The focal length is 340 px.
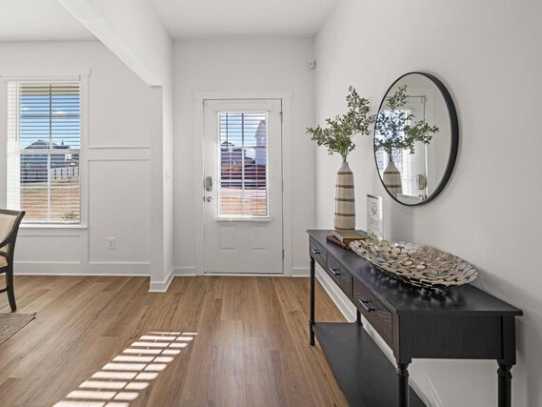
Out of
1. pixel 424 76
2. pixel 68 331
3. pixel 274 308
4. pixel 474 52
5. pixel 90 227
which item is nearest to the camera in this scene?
pixel 474 52

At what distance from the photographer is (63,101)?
13.4ft

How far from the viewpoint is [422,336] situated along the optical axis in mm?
1074

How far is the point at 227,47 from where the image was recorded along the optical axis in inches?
158

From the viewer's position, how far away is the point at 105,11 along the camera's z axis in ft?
7.05

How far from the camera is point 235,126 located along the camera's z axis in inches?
158

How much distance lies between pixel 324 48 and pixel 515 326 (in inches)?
128

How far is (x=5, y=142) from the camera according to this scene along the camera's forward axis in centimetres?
405

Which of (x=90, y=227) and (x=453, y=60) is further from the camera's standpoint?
(x=90, y=227)

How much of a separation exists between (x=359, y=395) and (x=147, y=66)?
117 inches

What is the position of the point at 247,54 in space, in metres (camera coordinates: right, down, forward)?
(-0.28, -1.76, 4.01)

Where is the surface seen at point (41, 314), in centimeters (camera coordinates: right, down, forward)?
(-200, 96, 292)

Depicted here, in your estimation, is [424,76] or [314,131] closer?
[424,76]

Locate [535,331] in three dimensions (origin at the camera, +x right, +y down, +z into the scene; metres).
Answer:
(0.80, 0.39, 1.04)

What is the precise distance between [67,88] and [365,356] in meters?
4.32

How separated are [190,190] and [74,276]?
1.75 meters

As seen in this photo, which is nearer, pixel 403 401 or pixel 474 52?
pixel 403 401

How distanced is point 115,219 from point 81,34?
2163 mm

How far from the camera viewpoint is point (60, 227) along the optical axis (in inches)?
160

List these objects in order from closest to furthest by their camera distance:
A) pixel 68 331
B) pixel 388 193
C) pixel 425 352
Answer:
pixel 425 352
pixel 388 193
pixel 68 331

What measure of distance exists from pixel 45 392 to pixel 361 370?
1.73 meters

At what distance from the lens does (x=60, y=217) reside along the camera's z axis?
4108mm

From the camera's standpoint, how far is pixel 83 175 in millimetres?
4031
